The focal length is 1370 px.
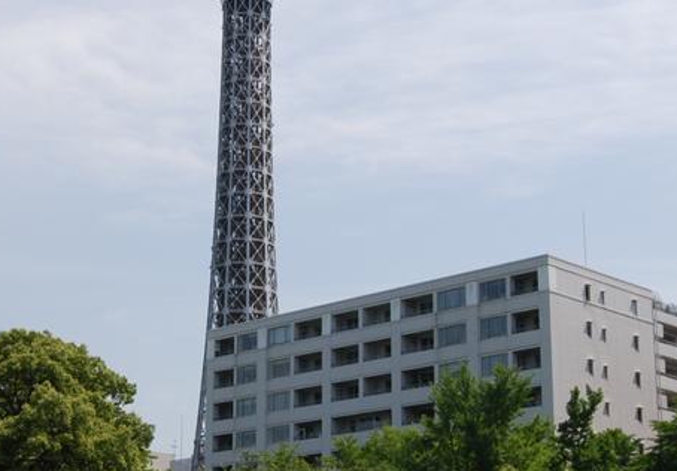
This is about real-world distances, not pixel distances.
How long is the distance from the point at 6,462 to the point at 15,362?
3.61 metres

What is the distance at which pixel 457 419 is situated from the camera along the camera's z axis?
195 feet

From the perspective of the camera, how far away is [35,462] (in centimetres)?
3813

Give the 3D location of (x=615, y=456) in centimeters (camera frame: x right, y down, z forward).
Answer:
(1168, 944, 5946)

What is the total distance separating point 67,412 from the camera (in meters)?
38.4

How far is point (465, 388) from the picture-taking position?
6111 cm

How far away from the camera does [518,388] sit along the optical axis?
196 feet

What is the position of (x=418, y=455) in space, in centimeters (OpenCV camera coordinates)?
(350, 975, 6103)

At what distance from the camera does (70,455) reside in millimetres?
38549

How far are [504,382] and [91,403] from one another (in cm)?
2370

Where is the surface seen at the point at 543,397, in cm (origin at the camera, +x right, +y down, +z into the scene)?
(1187, 947, 8126)

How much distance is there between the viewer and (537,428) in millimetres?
61835

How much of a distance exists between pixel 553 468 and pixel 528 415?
65.8 ft

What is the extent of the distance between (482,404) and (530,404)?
22.3 m

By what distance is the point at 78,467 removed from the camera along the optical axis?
38.7m

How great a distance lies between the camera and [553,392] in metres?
80.8
